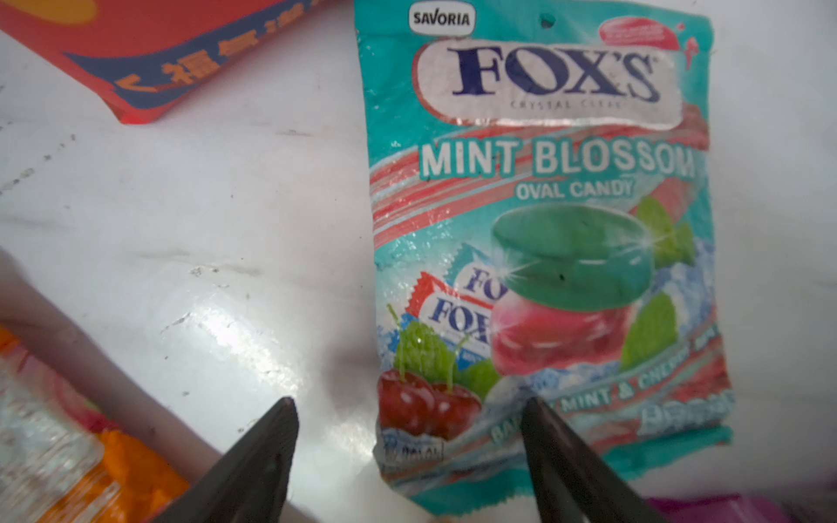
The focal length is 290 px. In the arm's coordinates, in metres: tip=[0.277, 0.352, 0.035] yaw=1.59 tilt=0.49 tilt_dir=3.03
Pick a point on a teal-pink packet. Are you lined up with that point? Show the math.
Teal-pink packet: pixel (543, 248)
Where the gripper would land: (410, 417)
Gap right in the image: about 0.039 m
Gap up in the image: about 0.052 m
Image right, in the arm's axes = (cos(yaw), sin(yaw)) = (cos(1.59), sin(1.59)) = (-0.019, 1.000)
Image up, in the arm's axes = (-sin(yaw), cos(yaw)) = (-1.000, -0.019)
Move = gap right * image right + gap up * image up = 0.039 * (-0.019, 1.000) + 0.052 * (-1.000, -0.019) = (-0.053, 0.038) m
Target = tip + move = (0.277, 0.352) + (-0.053, 0.038) = (0.224, 0.390) m
Length of the move = sqrt((-0.053)^2 + 0.038^2) = 0.065 m
Lined up (within 0.02 m)? 0.065 >= 0.02, so no
